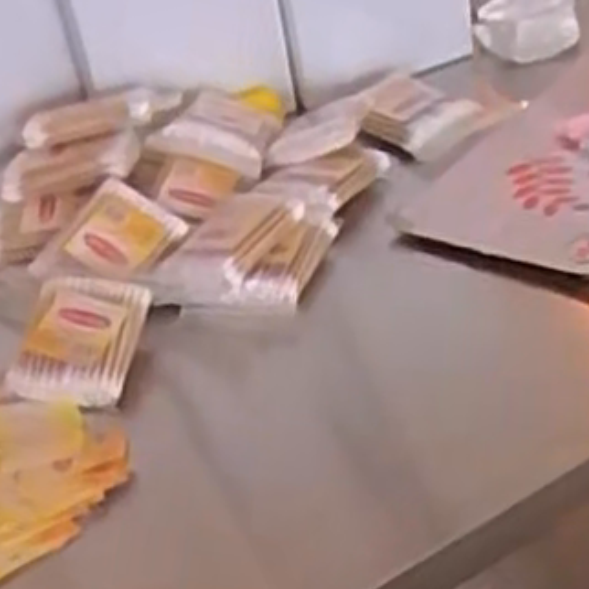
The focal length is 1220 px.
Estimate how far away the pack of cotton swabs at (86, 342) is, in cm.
61.5
